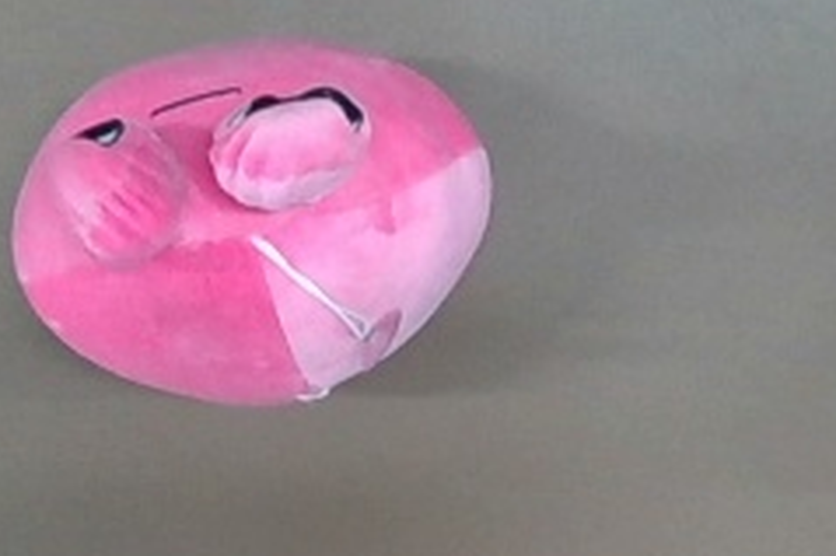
Quick check: width of the pink toy near x=246, y=215, in centimetres? Digits only. 17.9
